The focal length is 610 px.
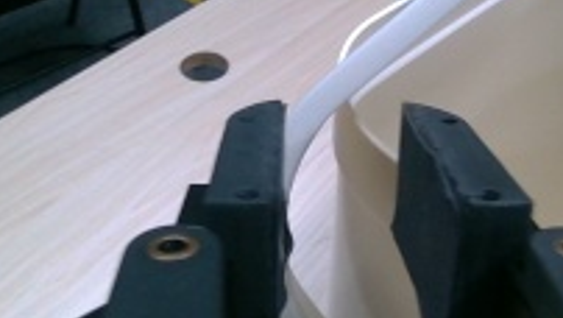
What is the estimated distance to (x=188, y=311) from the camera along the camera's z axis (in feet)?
0.205

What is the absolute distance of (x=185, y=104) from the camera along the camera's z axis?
57.7cm

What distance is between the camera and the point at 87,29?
1.684 meters

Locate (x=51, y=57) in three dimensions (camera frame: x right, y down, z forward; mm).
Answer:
(-608, -270, 1596)

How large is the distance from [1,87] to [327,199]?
1260 millimetres

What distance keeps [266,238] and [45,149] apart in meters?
0.496

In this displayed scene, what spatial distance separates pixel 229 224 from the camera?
79 mm

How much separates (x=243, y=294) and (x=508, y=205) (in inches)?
1.40

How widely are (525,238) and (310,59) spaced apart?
56.8cm

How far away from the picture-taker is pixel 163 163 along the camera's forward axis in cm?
52.6

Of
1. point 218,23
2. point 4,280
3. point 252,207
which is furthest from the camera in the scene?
point 218,23

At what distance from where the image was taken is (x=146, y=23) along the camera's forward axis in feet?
5.751

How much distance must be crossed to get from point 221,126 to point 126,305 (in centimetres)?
49.8

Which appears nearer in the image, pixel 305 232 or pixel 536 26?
pixel 536 26

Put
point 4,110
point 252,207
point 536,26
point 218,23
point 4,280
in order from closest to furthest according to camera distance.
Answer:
point 252,207 < point 536,26 < point 4,280 < point 218,23 < point 4,110

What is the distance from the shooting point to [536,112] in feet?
0.820

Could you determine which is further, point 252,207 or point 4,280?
point 4,280

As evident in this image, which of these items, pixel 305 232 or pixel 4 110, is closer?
pixel 305 232

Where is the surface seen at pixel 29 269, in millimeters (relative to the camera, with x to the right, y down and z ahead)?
(-185, 80, 450)

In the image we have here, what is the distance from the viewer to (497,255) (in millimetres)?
75

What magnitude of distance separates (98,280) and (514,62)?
13.07 inches

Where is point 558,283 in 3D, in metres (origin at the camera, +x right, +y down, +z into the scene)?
(0.029, 0.013, 0.064)

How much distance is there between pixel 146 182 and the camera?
0.510 m
